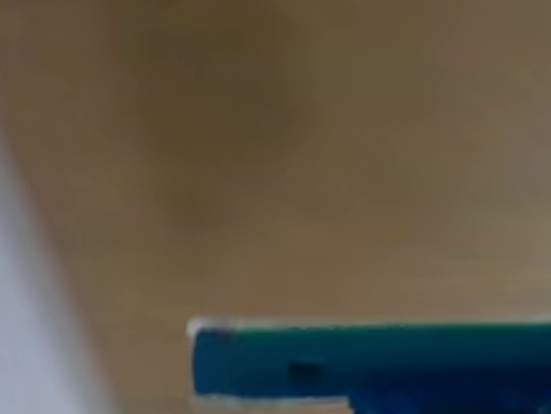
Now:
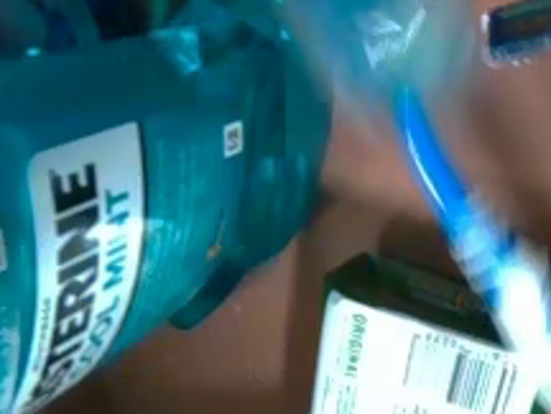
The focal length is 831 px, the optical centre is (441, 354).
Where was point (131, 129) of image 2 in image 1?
out of view
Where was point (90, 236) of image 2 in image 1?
out of view
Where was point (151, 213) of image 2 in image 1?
out of view
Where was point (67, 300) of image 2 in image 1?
out of view
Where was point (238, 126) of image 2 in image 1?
out of view
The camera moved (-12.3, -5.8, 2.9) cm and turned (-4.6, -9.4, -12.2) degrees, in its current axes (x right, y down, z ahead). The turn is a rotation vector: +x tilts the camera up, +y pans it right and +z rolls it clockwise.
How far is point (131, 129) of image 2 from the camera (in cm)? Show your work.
Same point in image 1: out of view, so can't triangulate
Depth by eye ≈ 13.0 cm
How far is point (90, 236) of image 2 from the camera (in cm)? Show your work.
Same point in image 1: out of view, so can't triangulate
Depth by eye ≈ 12.4 cm
